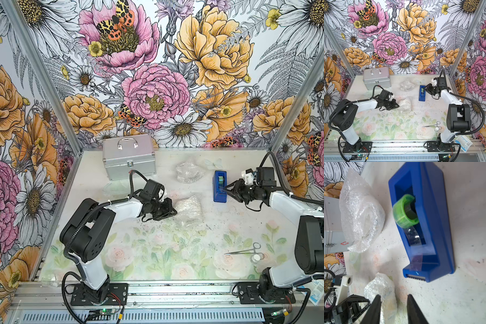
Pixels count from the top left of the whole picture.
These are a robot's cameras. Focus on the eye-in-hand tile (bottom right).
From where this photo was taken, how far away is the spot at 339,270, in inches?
about 28.3 in
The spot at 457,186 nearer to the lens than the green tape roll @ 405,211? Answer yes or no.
no
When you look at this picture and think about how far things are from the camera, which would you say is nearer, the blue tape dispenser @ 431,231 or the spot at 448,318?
the blue tape dispenser @ 431,231
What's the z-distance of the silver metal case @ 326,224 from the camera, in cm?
about 31.9 cm
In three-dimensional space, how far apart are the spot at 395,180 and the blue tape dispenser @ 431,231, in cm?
about 8.7 cm
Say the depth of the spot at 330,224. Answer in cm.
about 32.9 cm
